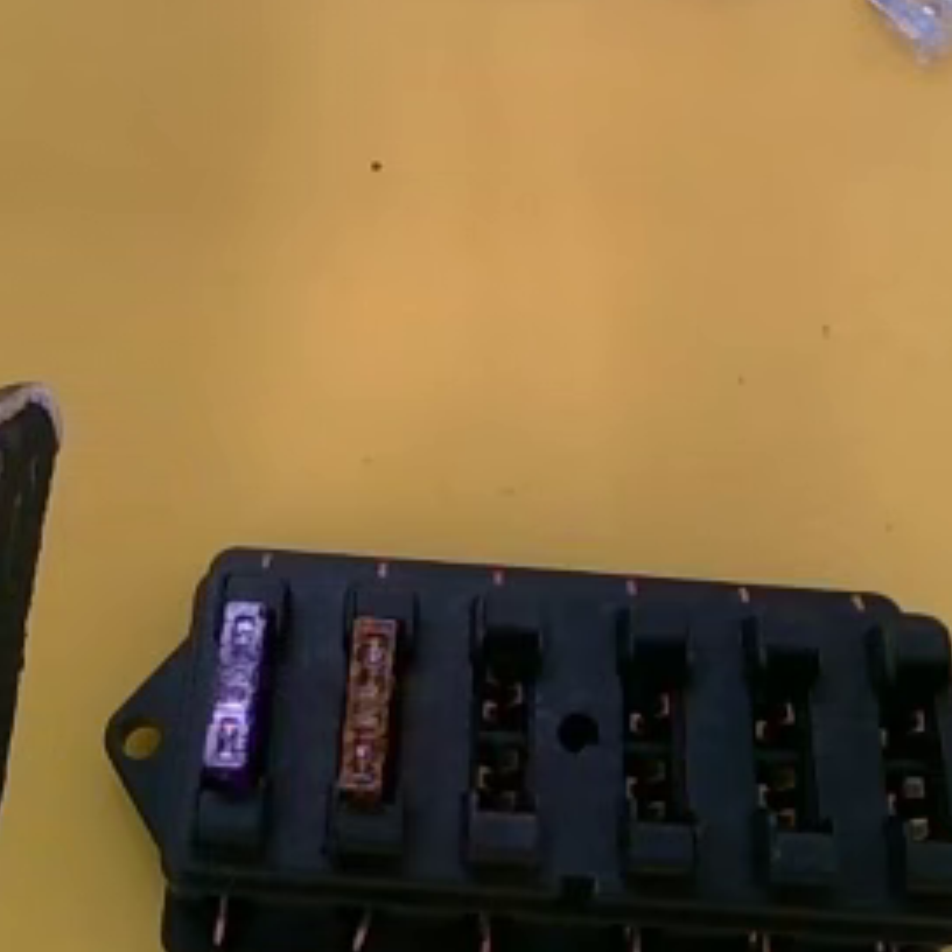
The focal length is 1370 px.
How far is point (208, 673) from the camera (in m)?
0.155
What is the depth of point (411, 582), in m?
0.164
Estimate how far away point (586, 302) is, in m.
0.208
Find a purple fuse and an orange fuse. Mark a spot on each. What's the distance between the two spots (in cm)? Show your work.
Purple fuse: pixel (236, 698), depth ≈ 14.7 cm
Orange fuse: pixel (372, 698), depth ≈ 15.1 cm
Difference in the image plane ≈ 1.5 cm
Depth difference = 15.1 - 14.7 = 0.4 cm
Total distance = sqrt(difference in the image plane^2 + depth difference^2) = sqrt(1.5^2 + 0.4^2) = 1.6 cm
